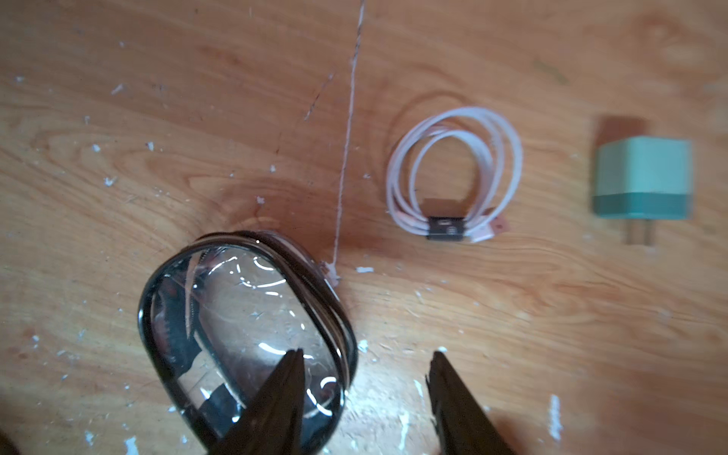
How far is the spot at (423, 52) from where the picture was taken in millimeters? No need to be exact. Number only.
=> 158
How far into the scene is the plug @ (641, 177), counting from the camera in millimeters? No need to be exact. Number only. If it isn't there, say "absent".
=> 149
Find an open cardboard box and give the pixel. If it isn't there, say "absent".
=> absent
How distant is the spot at (412, 172) from the spot at (665, 284) in millimeters? No need to be exact. Number only.
=> 195
